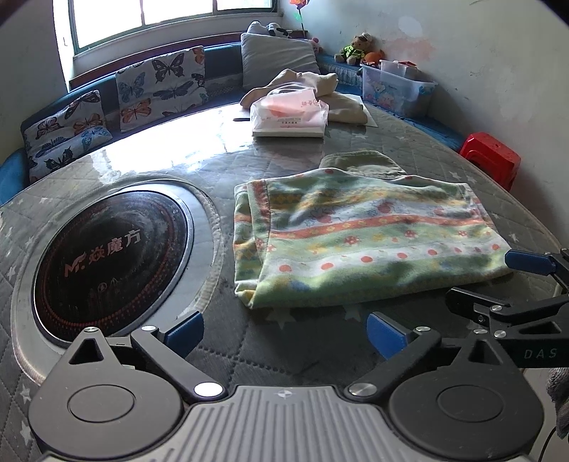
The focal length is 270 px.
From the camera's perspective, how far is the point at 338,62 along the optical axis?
1631mm

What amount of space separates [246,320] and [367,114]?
514 mm

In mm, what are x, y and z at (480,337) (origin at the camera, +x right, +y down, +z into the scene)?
(75, 33, 78)

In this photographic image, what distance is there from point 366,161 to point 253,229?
19.7cm

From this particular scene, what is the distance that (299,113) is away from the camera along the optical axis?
0.389 metres

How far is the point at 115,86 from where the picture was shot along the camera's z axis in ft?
3.942

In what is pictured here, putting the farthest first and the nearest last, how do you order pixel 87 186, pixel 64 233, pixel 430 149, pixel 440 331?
1. pixel 430 149
2. pixel 87 186
3. pixel 64 233
4. pixel 440 331

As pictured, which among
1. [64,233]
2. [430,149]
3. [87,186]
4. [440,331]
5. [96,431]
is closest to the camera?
[96,431]

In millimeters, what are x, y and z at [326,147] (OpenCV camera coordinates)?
(64, -165, 398)

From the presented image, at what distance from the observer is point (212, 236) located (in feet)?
0.893

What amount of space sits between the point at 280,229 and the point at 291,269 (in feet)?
0.182

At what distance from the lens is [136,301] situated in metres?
0.218

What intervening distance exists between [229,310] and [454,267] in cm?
20.9

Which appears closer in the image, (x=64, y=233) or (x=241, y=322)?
(x=241, y=322)

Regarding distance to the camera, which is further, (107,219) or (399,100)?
(399,100)

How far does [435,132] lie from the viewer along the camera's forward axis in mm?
1216

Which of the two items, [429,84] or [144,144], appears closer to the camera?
[144,144]

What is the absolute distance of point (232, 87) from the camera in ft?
5.346

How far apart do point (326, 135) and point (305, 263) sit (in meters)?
0.304

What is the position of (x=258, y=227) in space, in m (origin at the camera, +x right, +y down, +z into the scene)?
(-0.027, -0.022, 0.249)

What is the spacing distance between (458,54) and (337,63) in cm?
94.1

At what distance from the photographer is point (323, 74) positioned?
175.8cm

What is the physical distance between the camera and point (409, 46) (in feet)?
4.019
